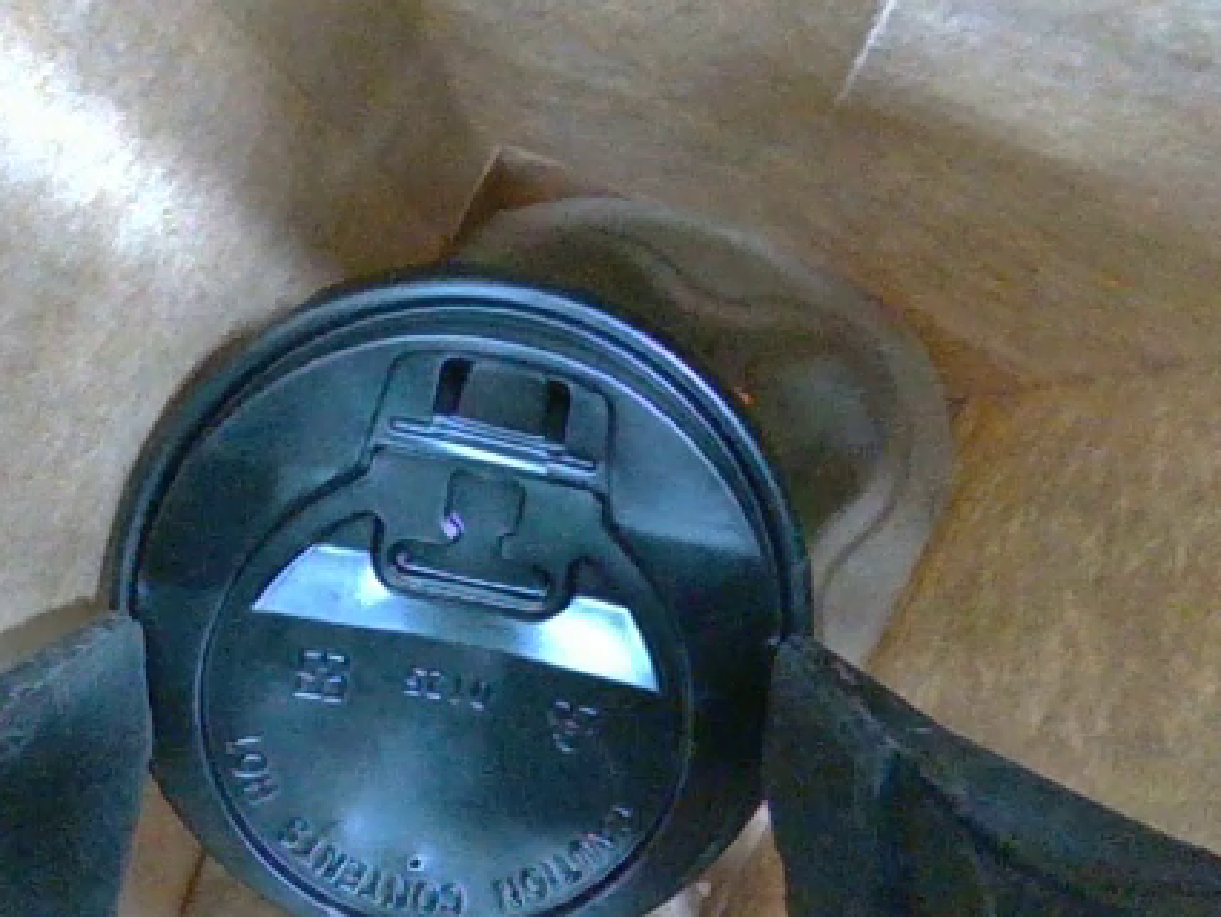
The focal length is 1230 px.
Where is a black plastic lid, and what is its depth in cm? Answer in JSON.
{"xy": [460, 580], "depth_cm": 14.1}
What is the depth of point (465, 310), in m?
0.14
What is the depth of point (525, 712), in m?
0.14
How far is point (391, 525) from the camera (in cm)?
14.1
